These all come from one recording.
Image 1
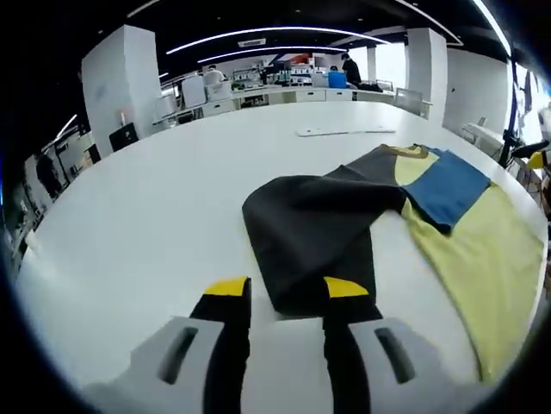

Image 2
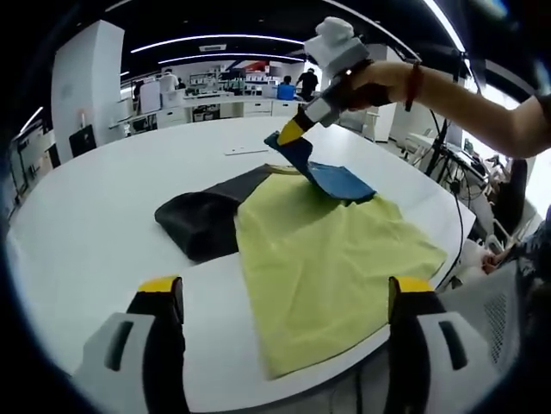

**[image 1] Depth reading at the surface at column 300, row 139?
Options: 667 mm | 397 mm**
397 mm

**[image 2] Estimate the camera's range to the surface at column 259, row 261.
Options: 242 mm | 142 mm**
242 mm

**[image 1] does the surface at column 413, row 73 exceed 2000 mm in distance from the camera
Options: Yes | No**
Yes

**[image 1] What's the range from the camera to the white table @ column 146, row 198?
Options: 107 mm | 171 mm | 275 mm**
275 mm

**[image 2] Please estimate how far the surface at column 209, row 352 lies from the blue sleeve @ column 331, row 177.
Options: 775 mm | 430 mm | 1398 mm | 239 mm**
430 mm

